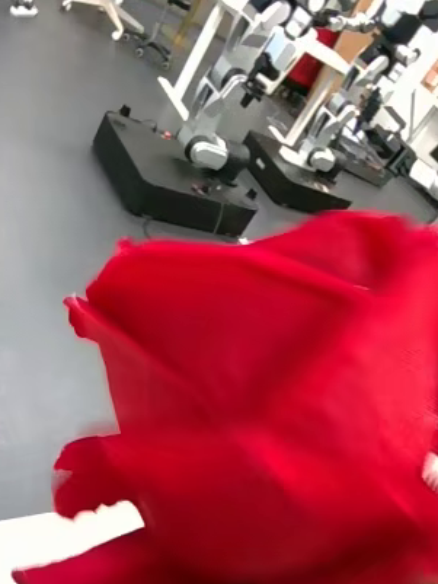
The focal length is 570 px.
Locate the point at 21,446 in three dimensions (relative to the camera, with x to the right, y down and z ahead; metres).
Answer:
(-0.525, 0.413, 1.517)

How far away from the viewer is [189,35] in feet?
16.429

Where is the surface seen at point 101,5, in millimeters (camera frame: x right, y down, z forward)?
(-916, -2241, 4775)

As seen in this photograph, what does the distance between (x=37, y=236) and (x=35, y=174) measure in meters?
0.462

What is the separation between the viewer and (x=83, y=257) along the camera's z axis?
2308mm

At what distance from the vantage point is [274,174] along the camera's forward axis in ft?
12.901

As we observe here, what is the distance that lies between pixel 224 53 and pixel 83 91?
3.973 feet

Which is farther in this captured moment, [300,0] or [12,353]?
[300,0]

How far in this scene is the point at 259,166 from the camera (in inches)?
159.43

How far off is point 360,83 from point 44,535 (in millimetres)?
3797

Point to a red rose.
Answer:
[304, 468]

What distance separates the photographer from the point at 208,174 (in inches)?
121.87

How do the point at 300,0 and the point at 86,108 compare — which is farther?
the point at 86,108

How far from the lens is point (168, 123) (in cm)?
387.3

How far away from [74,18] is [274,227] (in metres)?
2.355

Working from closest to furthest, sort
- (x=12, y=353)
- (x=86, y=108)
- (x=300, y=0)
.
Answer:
(x=12, y=353)
(x=300, y=0)
(x=86, y=108)

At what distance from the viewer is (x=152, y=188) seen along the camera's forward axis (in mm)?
2688

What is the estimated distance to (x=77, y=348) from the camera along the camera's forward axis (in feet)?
6.259
